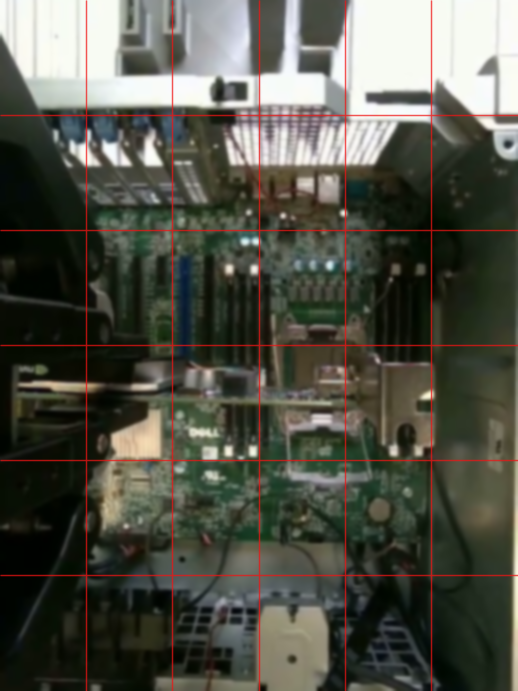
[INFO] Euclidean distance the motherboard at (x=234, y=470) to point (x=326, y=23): 39.2 centimeters.
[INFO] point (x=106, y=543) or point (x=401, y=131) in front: Point (x=401, y=131).
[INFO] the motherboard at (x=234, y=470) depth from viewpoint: 37.7 centimeters.
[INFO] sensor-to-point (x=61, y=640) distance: 30.4 centimeters.
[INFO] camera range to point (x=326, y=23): 37.8 centimeters.
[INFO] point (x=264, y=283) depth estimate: 37.0 centimeters.
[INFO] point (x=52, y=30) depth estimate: 40.0 centimeters.
